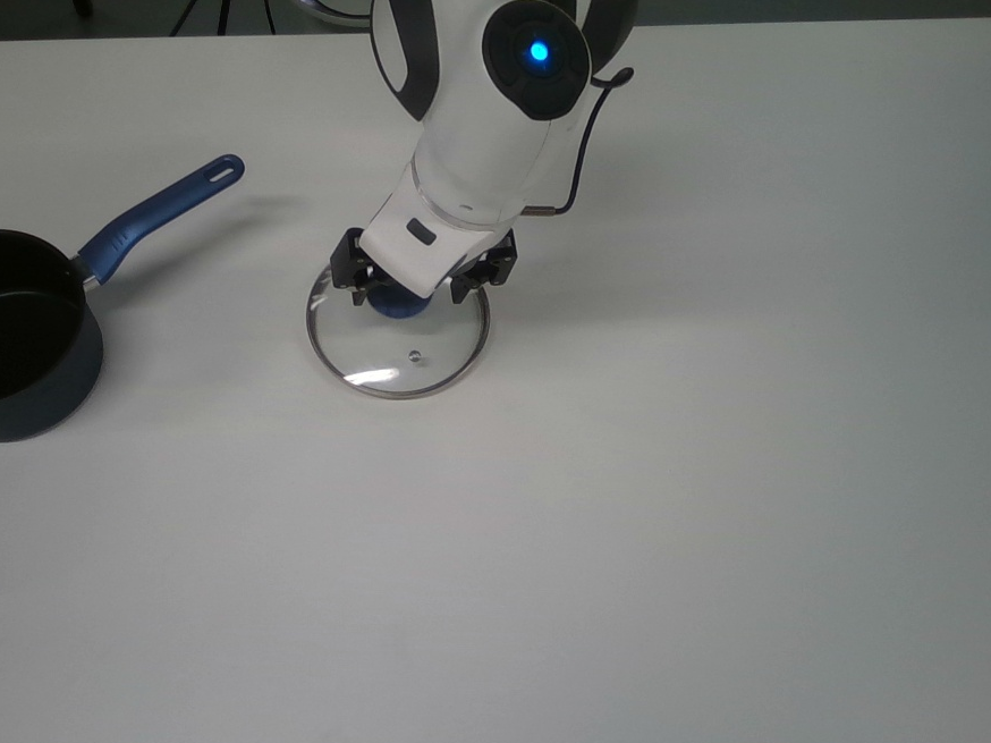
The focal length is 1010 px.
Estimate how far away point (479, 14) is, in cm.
58.9
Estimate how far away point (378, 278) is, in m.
0.829
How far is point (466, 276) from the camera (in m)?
0.843
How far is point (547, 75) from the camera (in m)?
0.584
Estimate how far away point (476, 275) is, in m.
0.871
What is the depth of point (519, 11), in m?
0.585
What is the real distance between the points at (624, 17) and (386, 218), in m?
0.206
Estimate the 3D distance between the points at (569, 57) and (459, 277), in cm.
27.6
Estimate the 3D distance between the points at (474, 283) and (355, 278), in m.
0.103
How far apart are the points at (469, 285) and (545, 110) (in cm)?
29.8
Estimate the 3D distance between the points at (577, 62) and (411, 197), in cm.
15.6
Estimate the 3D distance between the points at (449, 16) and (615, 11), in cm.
12.6
